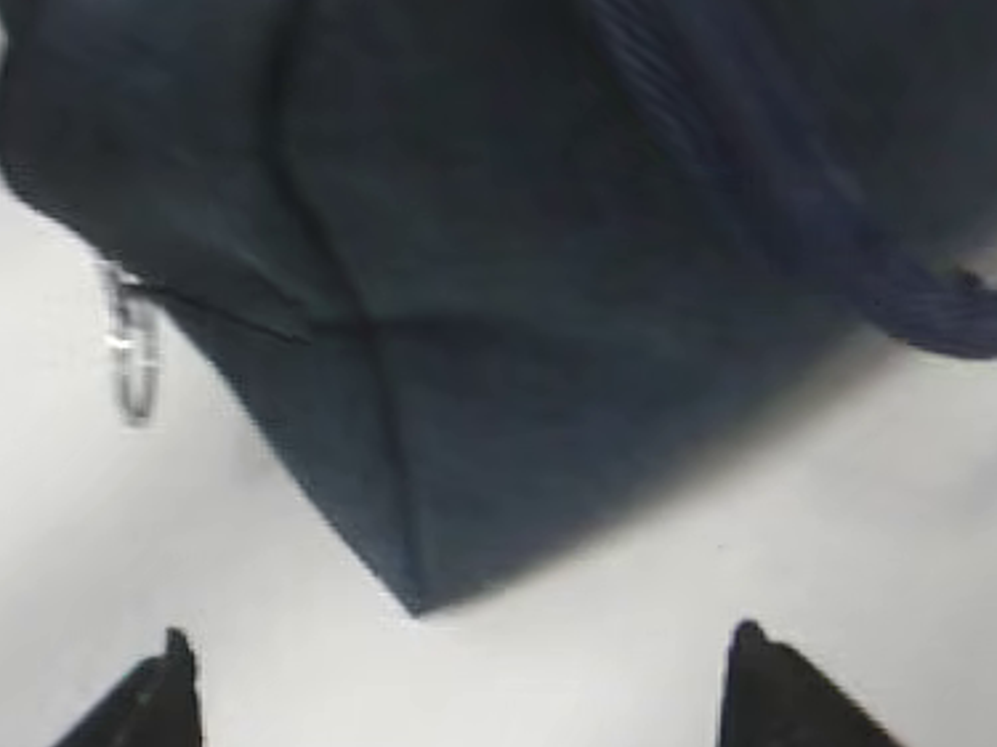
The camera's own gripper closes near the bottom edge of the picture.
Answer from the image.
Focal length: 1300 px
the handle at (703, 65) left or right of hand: right
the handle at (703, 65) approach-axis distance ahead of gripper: 6 cm
